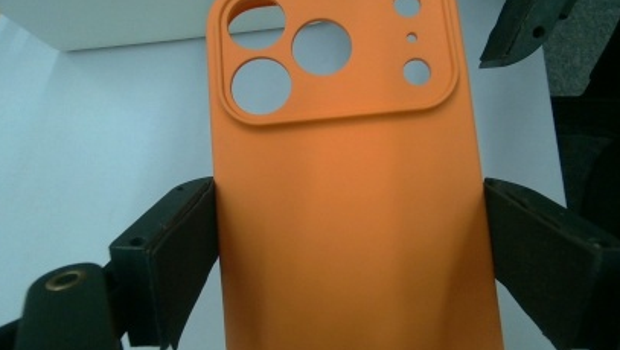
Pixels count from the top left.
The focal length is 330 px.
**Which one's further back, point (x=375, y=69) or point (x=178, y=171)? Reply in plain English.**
Point (x=178, y=171) is deeper.

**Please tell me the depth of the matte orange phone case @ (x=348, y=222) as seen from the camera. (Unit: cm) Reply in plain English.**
Maybe 8.4 cm.

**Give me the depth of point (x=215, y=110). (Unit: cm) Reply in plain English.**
8.7 cm, roughly.

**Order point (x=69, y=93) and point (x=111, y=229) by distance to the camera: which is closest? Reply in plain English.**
Point (x=111, y=229) is in front.

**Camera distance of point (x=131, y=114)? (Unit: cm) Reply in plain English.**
Somewhere near 26.4 cm.

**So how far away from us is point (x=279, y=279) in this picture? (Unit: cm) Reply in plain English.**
Approximately 8.3 cm.

